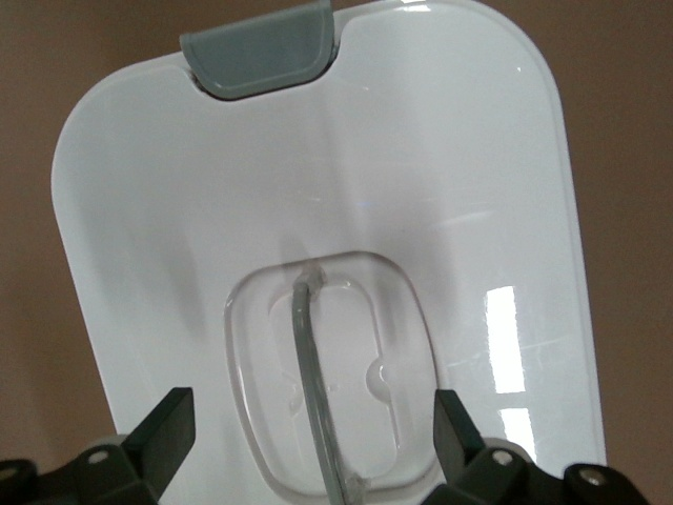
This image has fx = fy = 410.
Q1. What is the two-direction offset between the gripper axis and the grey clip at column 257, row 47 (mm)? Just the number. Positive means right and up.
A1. [-24, 147]

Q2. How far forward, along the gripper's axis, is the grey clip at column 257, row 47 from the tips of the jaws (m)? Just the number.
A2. 0.014

